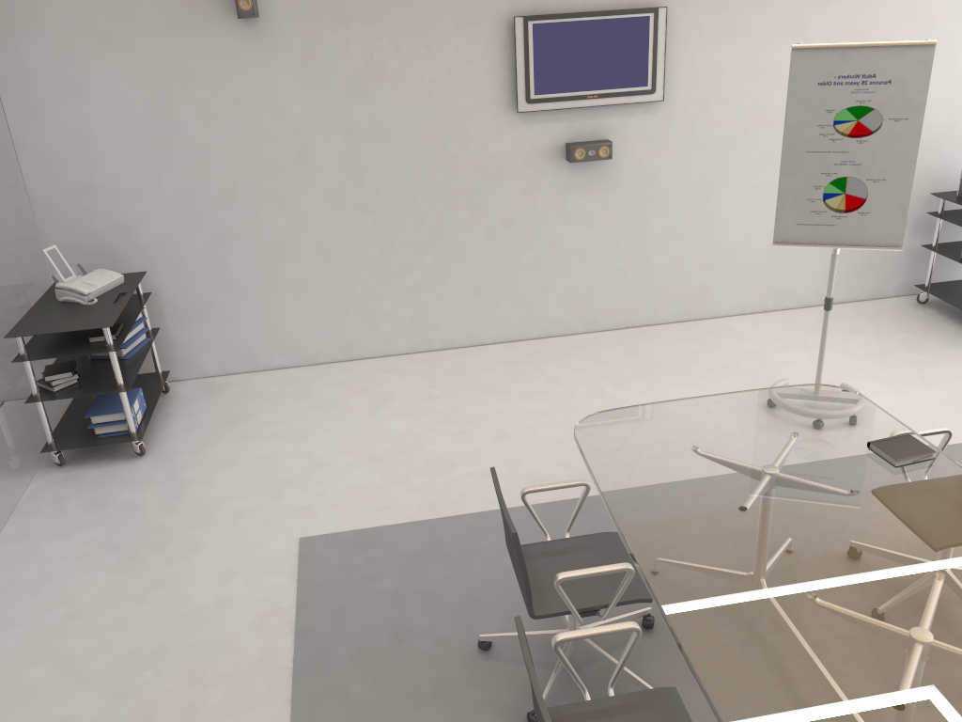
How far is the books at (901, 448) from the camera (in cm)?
322.8
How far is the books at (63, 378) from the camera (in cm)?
486.4
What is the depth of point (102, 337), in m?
4.824
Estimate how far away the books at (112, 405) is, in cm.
503.8
